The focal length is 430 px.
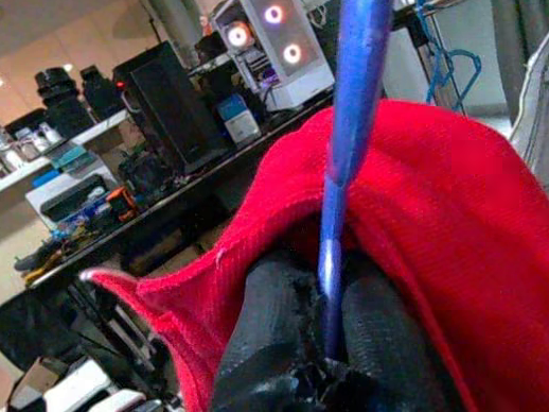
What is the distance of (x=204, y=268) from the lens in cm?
9.1

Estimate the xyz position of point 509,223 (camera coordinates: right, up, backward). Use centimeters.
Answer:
(6.5, -0.5, -11.7)

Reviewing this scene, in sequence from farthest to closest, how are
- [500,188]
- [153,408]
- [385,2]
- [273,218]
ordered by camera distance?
[153,408], [500,188], [273,218], [385,2]

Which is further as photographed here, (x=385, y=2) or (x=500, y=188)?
(x=500, y=188)

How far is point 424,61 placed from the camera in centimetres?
61.8

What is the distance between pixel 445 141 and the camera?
12.6cm

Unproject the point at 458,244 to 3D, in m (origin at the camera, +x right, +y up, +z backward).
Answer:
(0.043, -0.009, -0.098)

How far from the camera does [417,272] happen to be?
0.091 meters

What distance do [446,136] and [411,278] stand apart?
6.3cm

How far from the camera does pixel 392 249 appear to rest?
8.2cm

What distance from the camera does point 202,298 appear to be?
9.5cm

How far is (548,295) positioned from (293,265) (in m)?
0.075

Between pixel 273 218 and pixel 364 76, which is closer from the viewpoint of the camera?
pixel 364 76

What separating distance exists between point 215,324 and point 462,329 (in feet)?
0.183

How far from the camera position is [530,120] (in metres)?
0.497

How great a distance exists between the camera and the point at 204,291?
9.4cm

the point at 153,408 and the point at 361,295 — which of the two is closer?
the point at 361,295

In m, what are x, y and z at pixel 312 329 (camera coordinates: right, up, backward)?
(0.006, -0.019, -0.063)

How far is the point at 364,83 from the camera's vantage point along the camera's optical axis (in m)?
0.063

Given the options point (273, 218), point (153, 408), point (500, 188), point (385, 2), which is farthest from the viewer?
point (153, 408)

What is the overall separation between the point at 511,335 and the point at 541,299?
16mm

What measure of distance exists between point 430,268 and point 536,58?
478mm

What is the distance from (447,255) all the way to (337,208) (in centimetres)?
3.8
